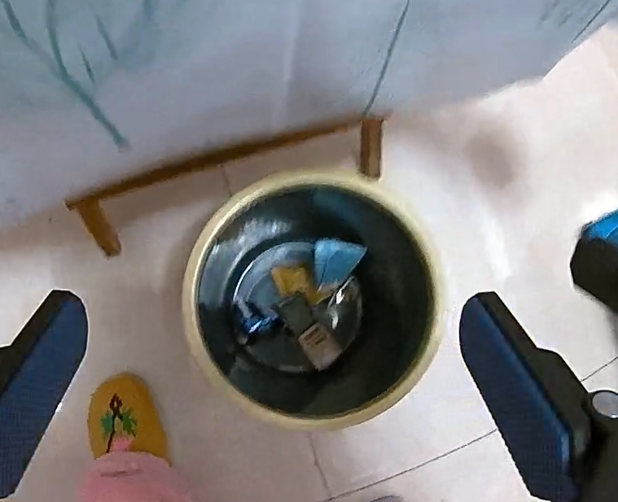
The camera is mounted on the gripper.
Q1. Of the point at (237, 31) and the bin near (414, 367), which one is farther from the camera?
A1. the bin near (414, 367)

Q2. What's the distance to the point at (181, 289) from the camera position?
A2. 67 cm

Q3. Quick one: depth of the point at (50, 230)?
A3. 66 cm

